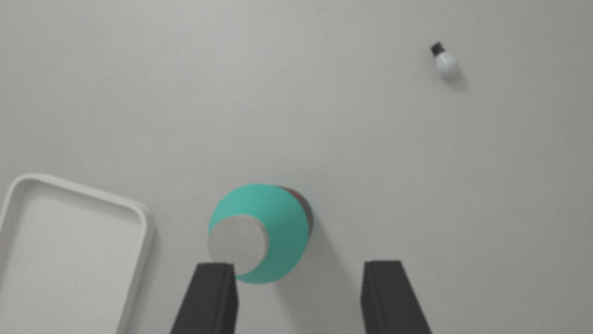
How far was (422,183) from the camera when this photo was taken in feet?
1.210

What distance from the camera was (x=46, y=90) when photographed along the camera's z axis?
0.409 meters

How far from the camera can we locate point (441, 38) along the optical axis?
37.8 centimetres

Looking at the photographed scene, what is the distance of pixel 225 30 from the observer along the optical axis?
0.397m

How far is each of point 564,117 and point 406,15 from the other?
183 mm

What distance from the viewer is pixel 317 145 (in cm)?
38.0

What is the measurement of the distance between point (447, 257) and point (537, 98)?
0.586 feet

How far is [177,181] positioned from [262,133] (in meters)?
0.102

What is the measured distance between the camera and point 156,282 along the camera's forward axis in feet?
1.257

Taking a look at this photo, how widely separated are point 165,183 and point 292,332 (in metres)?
0.199

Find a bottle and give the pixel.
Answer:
(251,235)

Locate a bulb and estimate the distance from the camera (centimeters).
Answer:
(444, 60), 35.8 centimeters

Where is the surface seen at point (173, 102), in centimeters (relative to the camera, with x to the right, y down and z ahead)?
(-13.0, -6.7, 39.6)

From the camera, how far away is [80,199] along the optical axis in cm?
39.3

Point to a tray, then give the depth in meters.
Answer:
(57, 281), 0.389 meters

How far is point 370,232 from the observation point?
1.212 feet

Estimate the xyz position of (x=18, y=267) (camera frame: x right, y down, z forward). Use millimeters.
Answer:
(-293, 106, 393)
